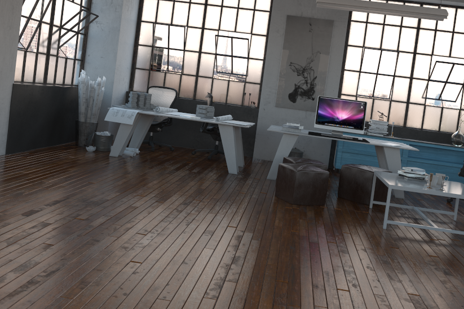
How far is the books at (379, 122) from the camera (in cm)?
877.8
